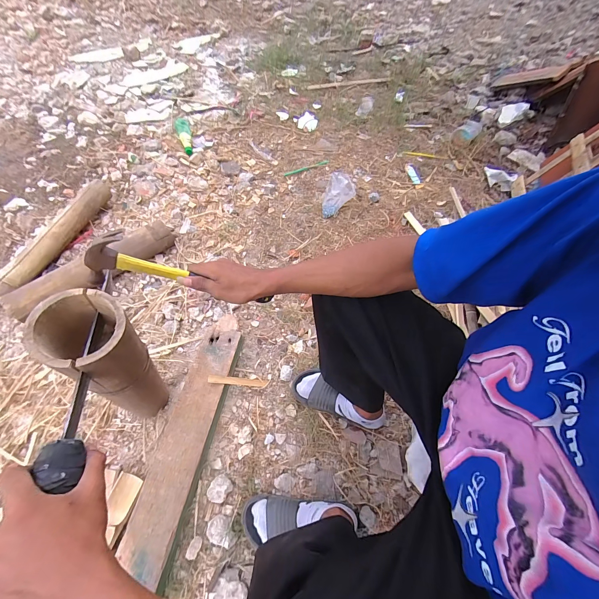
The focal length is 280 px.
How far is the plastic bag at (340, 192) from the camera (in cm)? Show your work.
Opposite edges: (343, 173), (326, 218)
Actual size: about 19.0 cm
Size in the image = sqrt((343 - 326)^2 + (218 - 173)^2) = 48 px
Distance = focal length * actual size / size in the image = 280 * 19.0 / 48 = 110.8 cm
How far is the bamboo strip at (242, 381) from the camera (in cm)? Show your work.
Opposite edges: (207, 378), (267, 384)
Actual size: about 16.7 cm
Size in the image = sqrt((267 - 207)^2 + (384 - 378)^2) = 60 px
Distance = focal length * actual size / size in the image = 280 * 16.7 / 60 = 77.9 cm
